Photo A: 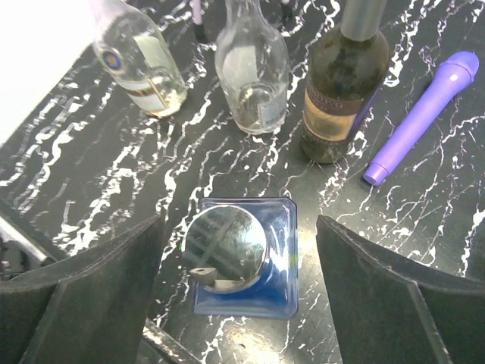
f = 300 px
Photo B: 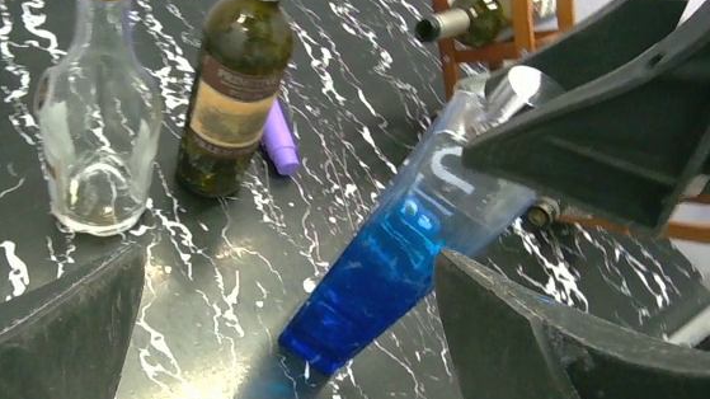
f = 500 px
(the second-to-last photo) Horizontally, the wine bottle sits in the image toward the right.
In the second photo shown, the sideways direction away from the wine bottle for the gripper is right.
